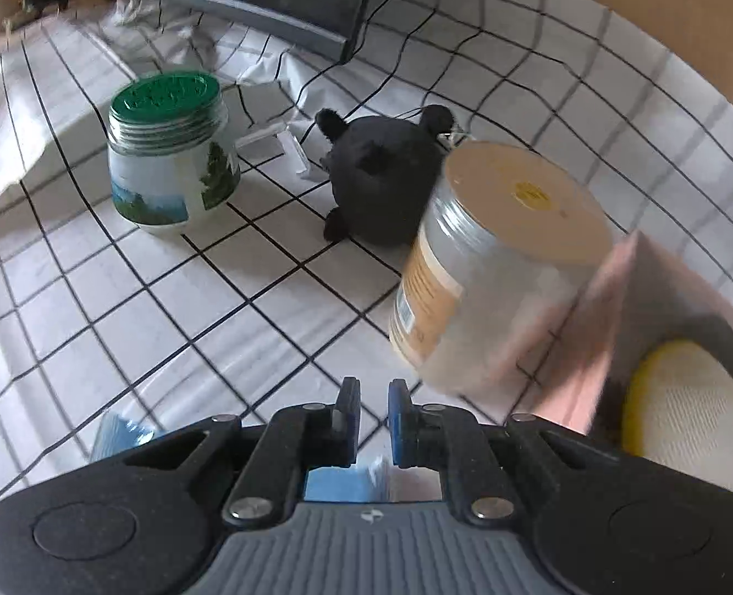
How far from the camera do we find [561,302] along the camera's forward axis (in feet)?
0.481

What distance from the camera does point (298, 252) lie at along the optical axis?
23.9 centimetres

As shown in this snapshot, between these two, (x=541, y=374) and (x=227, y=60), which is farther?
(x=227, y=60)

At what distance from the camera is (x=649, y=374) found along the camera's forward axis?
170mm

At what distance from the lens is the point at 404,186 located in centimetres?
21.4

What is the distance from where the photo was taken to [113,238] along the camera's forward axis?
0.718ft

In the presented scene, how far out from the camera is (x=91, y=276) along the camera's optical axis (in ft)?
0.658

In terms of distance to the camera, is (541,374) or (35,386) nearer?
(35,386)

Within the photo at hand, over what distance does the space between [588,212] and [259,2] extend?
0.847ft

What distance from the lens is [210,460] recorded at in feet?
0.228

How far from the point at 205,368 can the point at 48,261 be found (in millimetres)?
133

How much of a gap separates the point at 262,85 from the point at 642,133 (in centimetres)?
30.4

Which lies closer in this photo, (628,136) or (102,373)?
(102,373)

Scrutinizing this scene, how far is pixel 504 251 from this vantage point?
0.136m

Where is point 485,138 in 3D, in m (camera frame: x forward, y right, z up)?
(0.280, 0.087, 0.117)

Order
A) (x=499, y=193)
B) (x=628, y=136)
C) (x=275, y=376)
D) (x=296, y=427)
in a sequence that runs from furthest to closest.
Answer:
(x=628, y=136)
(x=275, y=376)
(x=499, y=193)
(x=296, y=427)

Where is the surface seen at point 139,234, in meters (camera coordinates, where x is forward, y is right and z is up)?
(0.226, -0.140, 0.039)

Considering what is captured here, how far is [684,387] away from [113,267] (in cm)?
32.1

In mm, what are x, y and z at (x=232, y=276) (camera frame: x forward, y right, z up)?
(221, -74, 12)

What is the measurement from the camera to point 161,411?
168mm

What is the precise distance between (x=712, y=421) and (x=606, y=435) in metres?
0.063

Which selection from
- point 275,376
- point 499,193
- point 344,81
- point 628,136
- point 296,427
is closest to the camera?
point 296,427

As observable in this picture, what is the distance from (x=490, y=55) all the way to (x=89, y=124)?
0.307 meters
